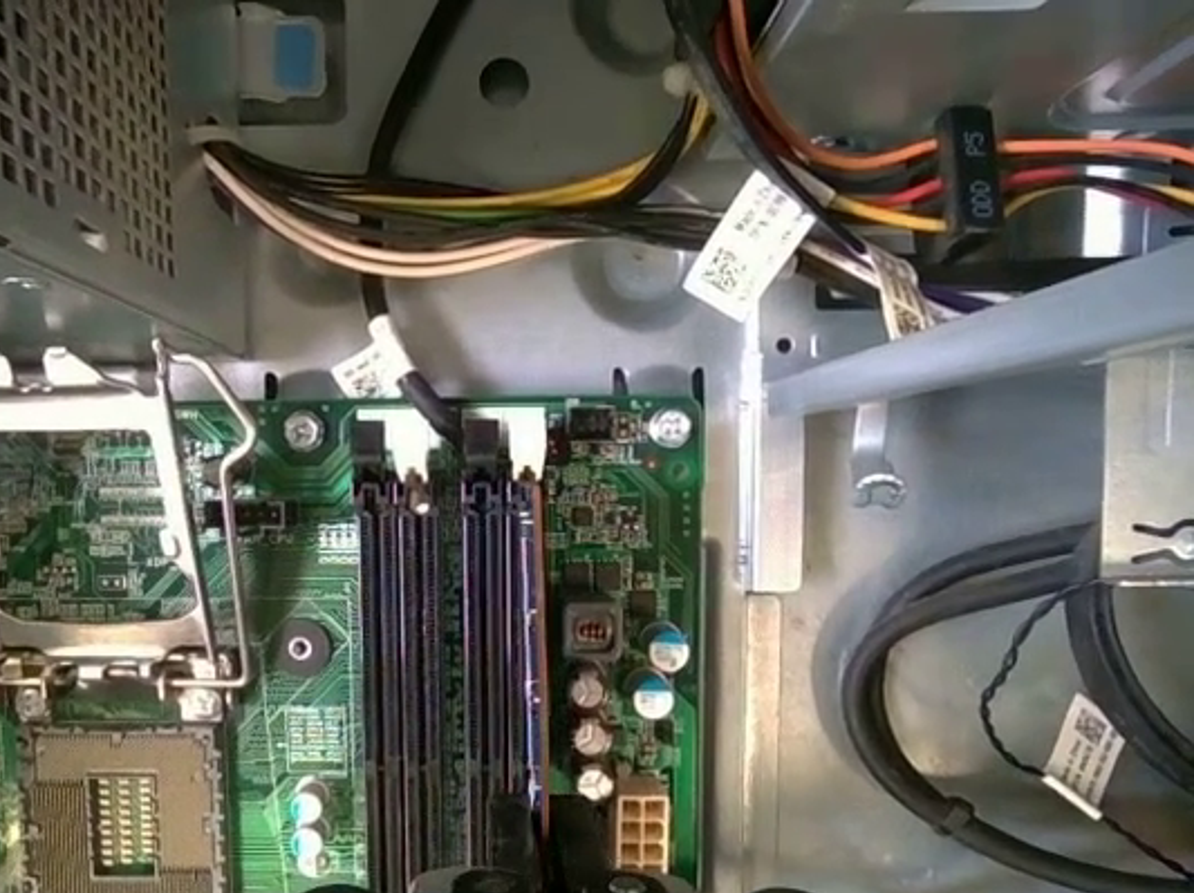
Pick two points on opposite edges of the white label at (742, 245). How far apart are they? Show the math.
True size ≈ 1.2 cm
Edge pixels: (717, 228), (778, 270)
Size in pixels = sqrt((778 - 717)^2 + (270 - 228)^2) = 74 px
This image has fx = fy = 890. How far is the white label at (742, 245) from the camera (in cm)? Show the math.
Distance from the camera = focal length * true size / size in pixels = 890 * 1.2 / 74 = 14.4 cm
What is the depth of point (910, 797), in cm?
18.3
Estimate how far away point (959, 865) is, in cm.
19.1
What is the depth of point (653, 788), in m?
0.172
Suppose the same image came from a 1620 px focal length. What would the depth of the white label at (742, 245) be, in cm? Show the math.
Distance from the camera = focal length * true size / size in pixels = 1620 * 1.2 / 74 = 26.3 cm
